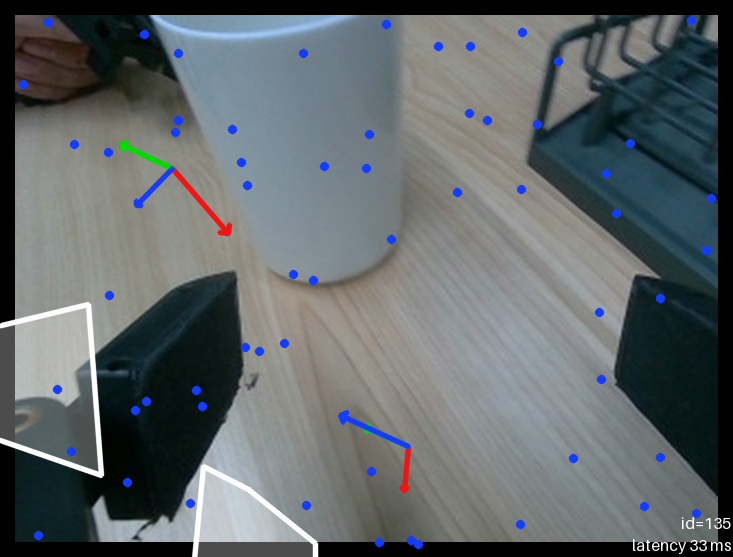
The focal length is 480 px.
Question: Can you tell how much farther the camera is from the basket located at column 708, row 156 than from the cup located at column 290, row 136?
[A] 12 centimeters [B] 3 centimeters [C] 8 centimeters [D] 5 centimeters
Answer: D

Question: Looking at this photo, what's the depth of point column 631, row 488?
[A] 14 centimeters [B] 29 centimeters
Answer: A

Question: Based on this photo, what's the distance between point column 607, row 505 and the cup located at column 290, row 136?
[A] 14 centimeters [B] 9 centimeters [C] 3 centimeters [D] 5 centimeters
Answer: A

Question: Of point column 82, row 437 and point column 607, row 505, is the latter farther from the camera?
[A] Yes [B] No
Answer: A

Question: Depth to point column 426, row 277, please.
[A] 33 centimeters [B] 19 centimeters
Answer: B

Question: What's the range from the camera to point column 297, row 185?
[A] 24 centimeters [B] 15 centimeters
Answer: B

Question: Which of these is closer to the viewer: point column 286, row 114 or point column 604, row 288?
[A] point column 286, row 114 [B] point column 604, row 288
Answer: A

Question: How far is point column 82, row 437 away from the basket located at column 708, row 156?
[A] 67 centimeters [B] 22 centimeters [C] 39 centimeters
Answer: B

